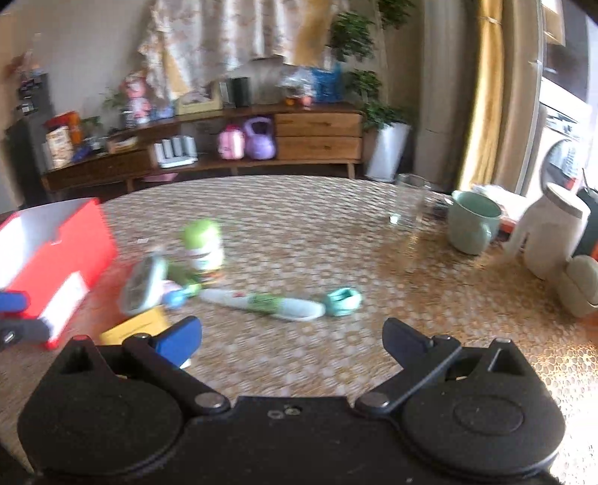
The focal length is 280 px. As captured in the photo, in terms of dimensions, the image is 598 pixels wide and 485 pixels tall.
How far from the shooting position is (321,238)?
0.379 m

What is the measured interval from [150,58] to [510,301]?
6.480 feet

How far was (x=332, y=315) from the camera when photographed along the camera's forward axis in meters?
0.272

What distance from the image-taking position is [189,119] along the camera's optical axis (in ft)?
4.799

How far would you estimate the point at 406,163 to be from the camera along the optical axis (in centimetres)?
167.8

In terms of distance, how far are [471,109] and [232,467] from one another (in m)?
1.591

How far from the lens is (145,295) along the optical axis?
0.836 feet

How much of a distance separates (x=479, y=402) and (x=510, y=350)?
0.127 ft

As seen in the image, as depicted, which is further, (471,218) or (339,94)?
(339,94)

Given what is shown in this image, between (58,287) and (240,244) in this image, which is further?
(240,244)

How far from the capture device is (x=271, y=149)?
4.967ft

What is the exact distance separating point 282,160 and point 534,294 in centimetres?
143.7

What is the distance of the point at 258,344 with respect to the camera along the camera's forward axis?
244 millimetres

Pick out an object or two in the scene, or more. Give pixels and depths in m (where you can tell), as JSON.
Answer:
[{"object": "glass", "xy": [408, 201]}, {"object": "green mug", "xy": [472, 222], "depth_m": 0.330}, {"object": "pen", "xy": [269, 303], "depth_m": 0.267}, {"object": "red box", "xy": [59, 261], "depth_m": 0.239}, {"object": "yellow box", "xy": [138, 327]}]

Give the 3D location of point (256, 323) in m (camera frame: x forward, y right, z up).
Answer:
(0.264, -0.042, -0.079)

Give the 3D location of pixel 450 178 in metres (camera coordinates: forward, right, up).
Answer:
(1.455, 0.897, 0.385)

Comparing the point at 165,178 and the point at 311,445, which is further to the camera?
the point at 165,178

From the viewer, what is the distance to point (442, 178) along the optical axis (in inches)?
58.48
